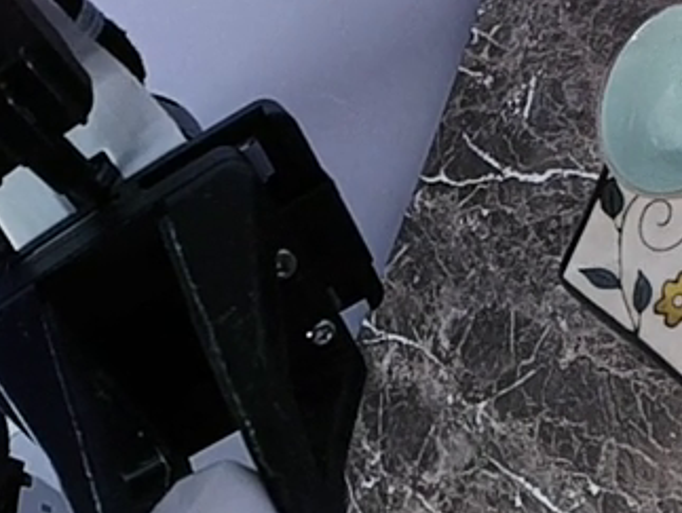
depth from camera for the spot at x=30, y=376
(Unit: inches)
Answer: 5.3 inches
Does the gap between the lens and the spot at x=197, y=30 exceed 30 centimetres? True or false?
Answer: true
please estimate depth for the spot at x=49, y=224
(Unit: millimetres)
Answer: 173 millimetres
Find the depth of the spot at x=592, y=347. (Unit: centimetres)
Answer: 47.7 centimetres
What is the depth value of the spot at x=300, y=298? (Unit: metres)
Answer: 0.167 metres
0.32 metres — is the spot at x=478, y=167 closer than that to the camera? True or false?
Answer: false
